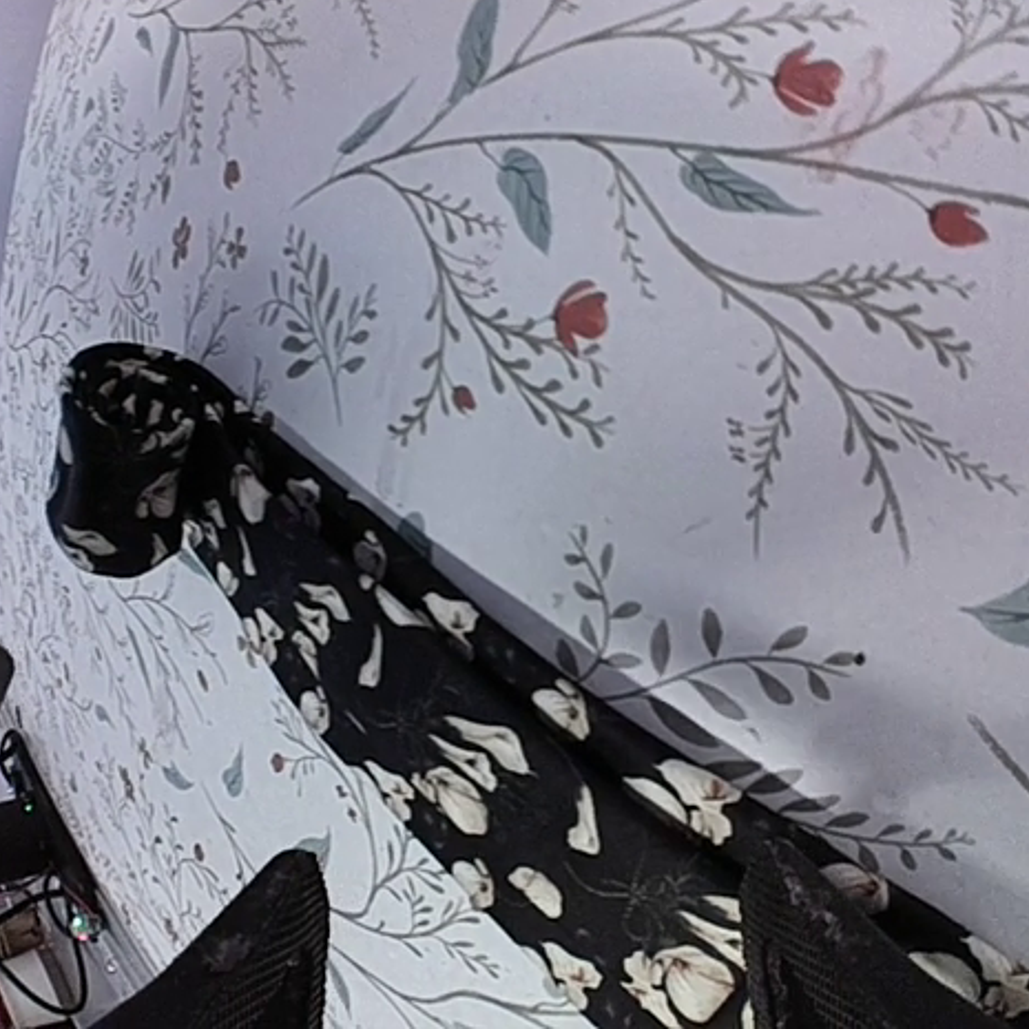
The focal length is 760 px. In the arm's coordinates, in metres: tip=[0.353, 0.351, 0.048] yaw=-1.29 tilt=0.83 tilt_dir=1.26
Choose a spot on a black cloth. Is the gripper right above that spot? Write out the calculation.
Black cloth: at (605, 850)
Spot straight below the gripper: (633, 819)
Gap right in the image ≈ -0.006 m
Gap up in the image ≈ -0.008 m
Image right, in the arm's axes = (cos(yaw), sin(yaw)) = (cos(-1.29), sin(-1.29)) = (0.277, -0.961)
Image up, in the arm's axes = (-sin(yaw), cos(yaw)) = (0.961, 0.277)
Move = gap right * image right + gap up * image up = -0.006 * (0.277, -0.961) + (-0.008) * (0.961, 0.277) = (-0.009, 0.004) m
New position = tip + move = (0.353, 0.351) + (-0.009, 0.004) = (0.344, 0.355) m
Length of the move = sqrt((-0.009)^2 + 0.004^2) = 0.010 m
Lined up (within 0.02 m)? 0.010 < 0.02, so yes
